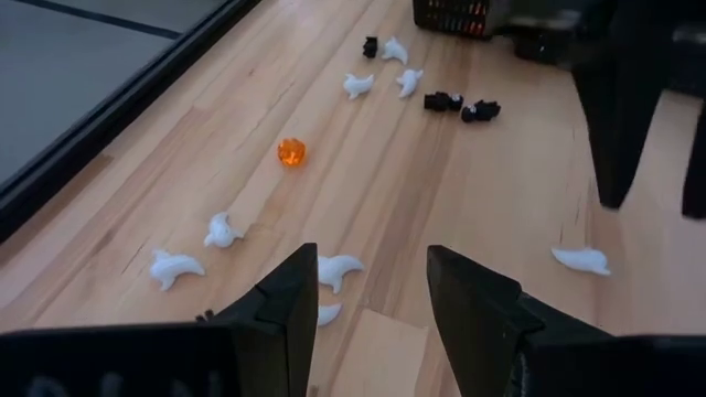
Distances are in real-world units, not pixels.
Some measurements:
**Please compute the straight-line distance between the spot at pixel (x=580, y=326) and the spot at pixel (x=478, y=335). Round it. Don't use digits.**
two centimetres

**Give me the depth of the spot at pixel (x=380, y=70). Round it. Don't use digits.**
thirty-six centimetres

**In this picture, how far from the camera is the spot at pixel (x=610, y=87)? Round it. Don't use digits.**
sixteen centimetres

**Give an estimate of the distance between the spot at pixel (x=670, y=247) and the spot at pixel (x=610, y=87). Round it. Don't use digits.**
sixteen centimetres

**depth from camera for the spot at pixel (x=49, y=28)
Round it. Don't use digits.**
one hundred ninety-eight centimetres

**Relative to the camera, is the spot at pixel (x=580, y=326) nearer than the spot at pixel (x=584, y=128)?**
yes

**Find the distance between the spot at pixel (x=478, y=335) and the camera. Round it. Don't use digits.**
eight centimetres

